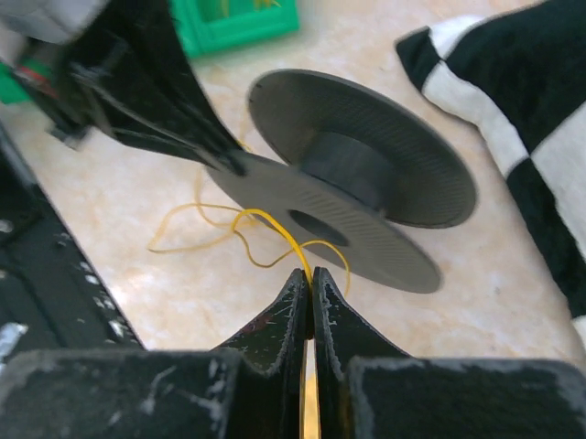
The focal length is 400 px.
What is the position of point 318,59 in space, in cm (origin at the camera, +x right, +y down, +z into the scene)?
(3.2, -19.7, 48.8)

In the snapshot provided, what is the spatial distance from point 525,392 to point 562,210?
1.182 ft

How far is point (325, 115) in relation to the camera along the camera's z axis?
268 millimetres

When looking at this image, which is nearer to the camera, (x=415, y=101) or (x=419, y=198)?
(x=419, y=198)

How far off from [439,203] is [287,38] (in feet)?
1.08

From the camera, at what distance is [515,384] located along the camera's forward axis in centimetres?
3.1

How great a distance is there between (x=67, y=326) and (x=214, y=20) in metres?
0.39

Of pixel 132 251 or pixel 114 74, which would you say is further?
pixel 132 251

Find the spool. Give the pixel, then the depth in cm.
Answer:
(364,175), 27.0 cm

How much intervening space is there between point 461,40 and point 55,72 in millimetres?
370

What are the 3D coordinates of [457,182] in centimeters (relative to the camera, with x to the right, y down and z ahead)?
(10.7, -2.4, 25.0)

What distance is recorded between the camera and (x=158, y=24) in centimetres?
17.3

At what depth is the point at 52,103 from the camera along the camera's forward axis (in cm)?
18.9

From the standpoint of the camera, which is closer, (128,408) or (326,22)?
(128,408)

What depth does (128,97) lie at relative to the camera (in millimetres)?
179

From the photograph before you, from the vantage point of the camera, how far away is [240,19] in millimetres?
464

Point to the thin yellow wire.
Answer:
(249, 231)

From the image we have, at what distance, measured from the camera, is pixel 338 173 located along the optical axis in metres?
0.27

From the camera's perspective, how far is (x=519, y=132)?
0.35 meters
